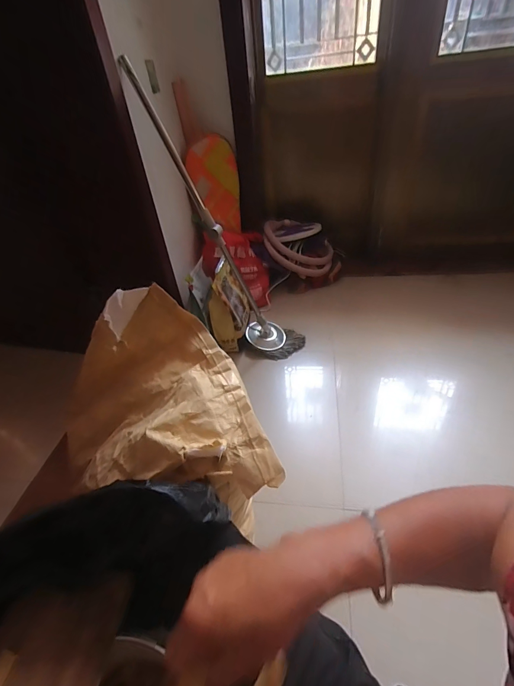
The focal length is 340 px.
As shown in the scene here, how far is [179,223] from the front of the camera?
131.0 centimetres

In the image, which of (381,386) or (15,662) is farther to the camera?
(381,386)

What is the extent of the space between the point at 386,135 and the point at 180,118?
0.885 m

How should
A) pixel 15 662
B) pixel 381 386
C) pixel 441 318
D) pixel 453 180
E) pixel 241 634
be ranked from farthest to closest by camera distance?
pixel 381 386, pixel 441 318, pixel 453 180, pixel 15 662, pixel 241 634

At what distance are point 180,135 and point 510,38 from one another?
4.261ft

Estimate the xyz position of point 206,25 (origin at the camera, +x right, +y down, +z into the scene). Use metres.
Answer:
(-0.185, -1.170, 1.245)

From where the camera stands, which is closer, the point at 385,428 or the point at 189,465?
the point at 189,465

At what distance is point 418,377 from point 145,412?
222.2 cm

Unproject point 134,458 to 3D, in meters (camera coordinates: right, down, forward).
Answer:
(-0.185, 0.175, 0.509)

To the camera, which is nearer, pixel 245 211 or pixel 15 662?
pixel 15 662

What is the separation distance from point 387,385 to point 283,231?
1.439 metres

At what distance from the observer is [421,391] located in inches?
94.36

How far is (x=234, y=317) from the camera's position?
127.1 centimetres

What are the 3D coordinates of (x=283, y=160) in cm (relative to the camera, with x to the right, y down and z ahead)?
(13.2, -91.6, 169.1)

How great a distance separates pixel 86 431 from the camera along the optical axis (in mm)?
650

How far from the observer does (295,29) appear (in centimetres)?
139.5

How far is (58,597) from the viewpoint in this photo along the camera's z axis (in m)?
0.461

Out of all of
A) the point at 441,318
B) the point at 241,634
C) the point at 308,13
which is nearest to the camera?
the point at 241,634

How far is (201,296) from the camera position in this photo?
126.6cm

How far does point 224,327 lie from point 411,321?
1.446 metres

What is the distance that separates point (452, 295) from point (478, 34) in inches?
46.31

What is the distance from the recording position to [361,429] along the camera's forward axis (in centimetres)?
270.7

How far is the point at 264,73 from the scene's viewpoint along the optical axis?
4.775ft
